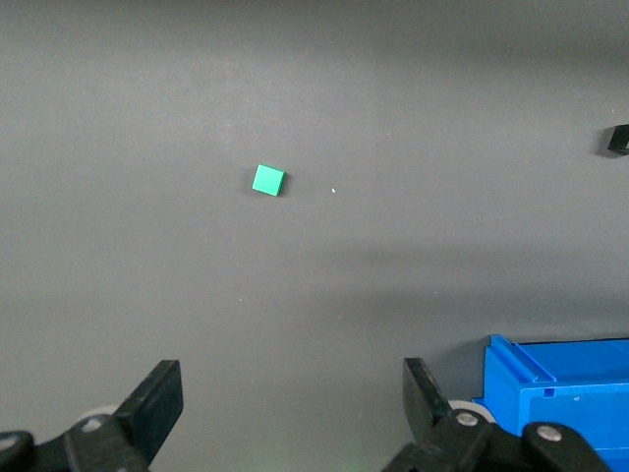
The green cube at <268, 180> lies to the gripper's left.
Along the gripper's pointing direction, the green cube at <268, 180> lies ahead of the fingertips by 387 millimetres.
